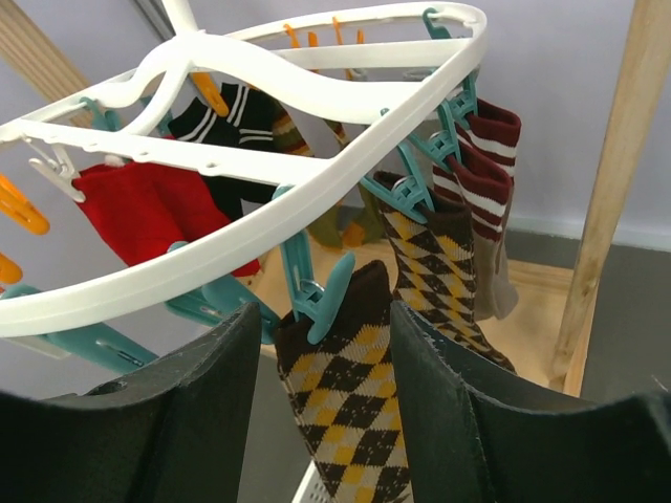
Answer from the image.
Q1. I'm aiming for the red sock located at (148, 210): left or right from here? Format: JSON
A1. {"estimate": "left"}

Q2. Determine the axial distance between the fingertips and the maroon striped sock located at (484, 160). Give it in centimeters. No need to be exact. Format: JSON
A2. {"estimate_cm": 15}

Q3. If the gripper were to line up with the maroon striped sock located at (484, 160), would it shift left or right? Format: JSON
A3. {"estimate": "right"}

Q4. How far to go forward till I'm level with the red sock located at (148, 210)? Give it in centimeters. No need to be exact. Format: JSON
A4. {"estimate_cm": 21}

